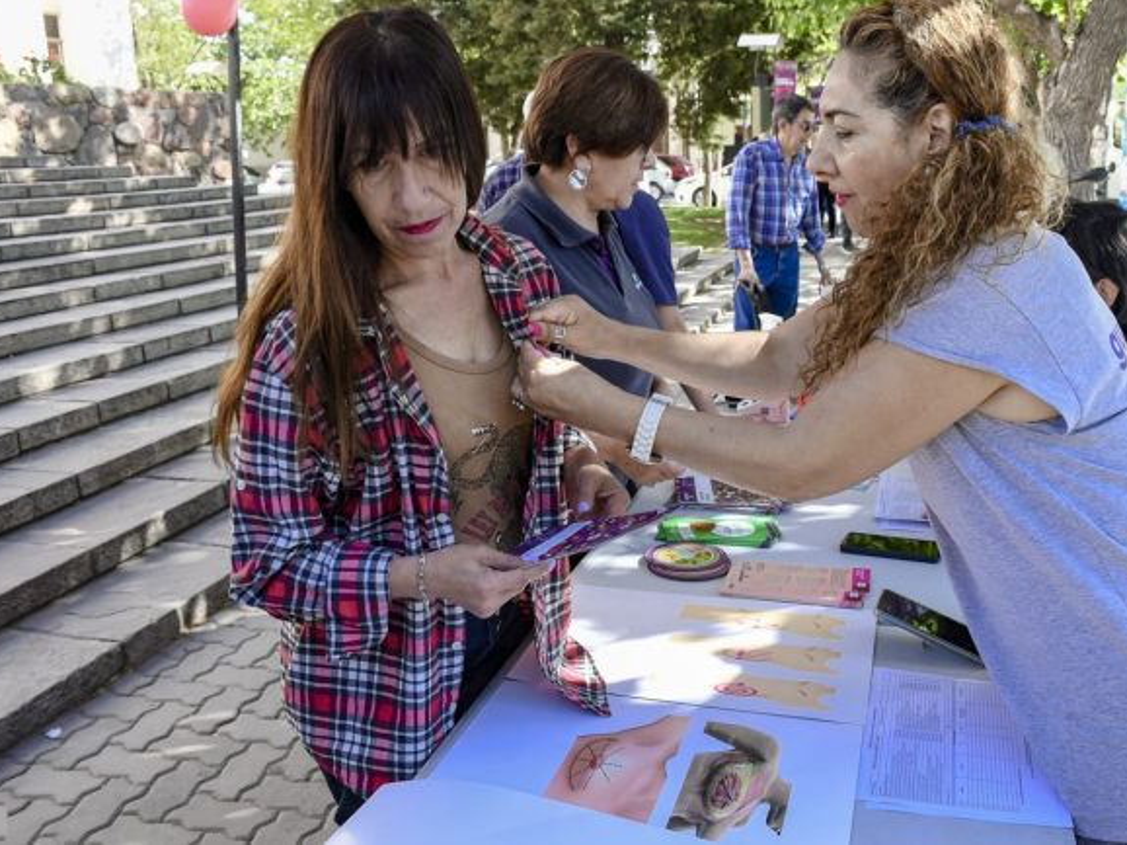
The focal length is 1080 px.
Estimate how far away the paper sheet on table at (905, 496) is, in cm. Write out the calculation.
Edges: (901, 462), (927, 538)
Real size: about 18.2 cm
Size in the image = sqrt((927 - 901)^2 + (538 - 462)^2) = 80 px
Depth = focal length * real size / size in the image = 1080 * 18.2 / 80 = 245.7 cm
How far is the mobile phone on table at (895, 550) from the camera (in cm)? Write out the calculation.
Edges: (841, 541), (940, 552)
Real size: about 20.9 cm
Size in the image = sqrt((940 - 841)^2 + (552 - 541)^2) = 100 px
Depth = focal length * real size / size in the image = 1080 * 20.9 / 100 = 225.7 cm
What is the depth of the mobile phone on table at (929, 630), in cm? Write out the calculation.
Edges: (877, 601), (975, 647)
Real size: about 18.1 cm
Size in the image = sqrt((975 - 877)^2 + (647 - 601)^2) = 108 px
Depth = focal length * real size / size in the image = 1080 * 18.1 / 108 = 181.0 cm
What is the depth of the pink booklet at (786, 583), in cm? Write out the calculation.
Edges: (724, 578), (871, 588)
Real size: about 28.4 cm
Size in the image = sqrt((871 - 724)^2 + (588 - 578)^2) = 147 px
Depth = focal length * real size / size in the image = 1080 * 28.4 / 147 = 208.7 cm
